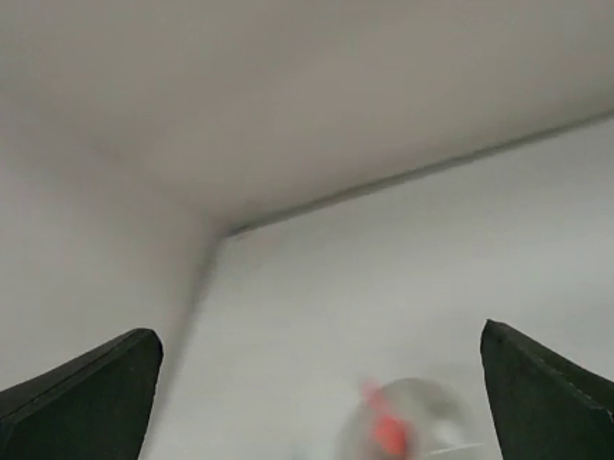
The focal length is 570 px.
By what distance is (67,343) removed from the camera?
84.2 cm

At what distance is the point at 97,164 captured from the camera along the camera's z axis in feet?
3.124

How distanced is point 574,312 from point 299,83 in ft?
1.385

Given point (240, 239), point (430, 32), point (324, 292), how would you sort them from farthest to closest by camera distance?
point (240, 239)
point (324, 292)
point (430, 32)

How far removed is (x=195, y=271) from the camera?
3.408 feet

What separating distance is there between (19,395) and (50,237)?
837 millimetres

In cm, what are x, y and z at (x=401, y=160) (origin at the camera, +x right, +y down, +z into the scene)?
(13.2, -9.7, 79.1)

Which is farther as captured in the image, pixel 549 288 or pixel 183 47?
pixel 183 47

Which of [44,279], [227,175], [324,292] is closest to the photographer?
[324,292]

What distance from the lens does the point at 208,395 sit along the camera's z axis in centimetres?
83.2

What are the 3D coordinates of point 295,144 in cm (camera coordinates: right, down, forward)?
(-1.5, -12.2, 82.2)

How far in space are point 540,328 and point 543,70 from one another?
0.282 meters

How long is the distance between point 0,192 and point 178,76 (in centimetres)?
31.6

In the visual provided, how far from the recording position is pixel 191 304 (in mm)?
1013

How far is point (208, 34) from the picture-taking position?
0.690 metres

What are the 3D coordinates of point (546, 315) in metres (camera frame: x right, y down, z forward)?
(0.236, 0.084, 0.537)

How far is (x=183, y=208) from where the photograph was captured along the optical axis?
1051 mm

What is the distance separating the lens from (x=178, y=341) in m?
0.976

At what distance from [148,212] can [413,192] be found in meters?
0.477

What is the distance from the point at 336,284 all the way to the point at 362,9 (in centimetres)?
35.4

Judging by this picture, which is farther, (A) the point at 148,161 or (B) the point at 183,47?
(A) the point at 148,161

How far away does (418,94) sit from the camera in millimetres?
685

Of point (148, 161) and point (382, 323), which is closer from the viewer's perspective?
point (382, 323)
